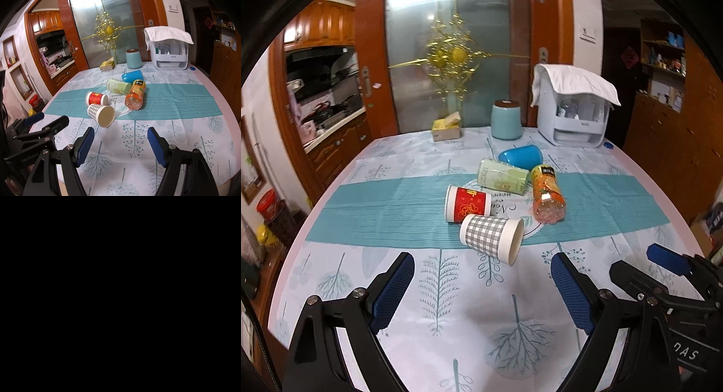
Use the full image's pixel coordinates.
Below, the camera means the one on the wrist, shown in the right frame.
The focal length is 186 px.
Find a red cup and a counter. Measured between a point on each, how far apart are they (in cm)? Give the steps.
Red cup: at (467, 204), depth ~ 31.1 cm
Counter: at (633, 181), depth ~ 45.7 cm
Offset in the image plane ~ 53.0 cm
Depth offset = 45.7 - 31.1 = 14.6 cm
Distance = sqrt(offset in the image plane**2 + depth offset**2) = sqrt(53.0**2 + 14.6**2) = 55.0 cm
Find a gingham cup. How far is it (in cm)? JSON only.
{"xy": [492, 238], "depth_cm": 25.5}
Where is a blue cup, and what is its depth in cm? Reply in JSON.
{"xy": [521, 156], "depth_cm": 44.1}
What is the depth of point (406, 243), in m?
0.314
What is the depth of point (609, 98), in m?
0.448
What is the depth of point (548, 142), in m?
0.641
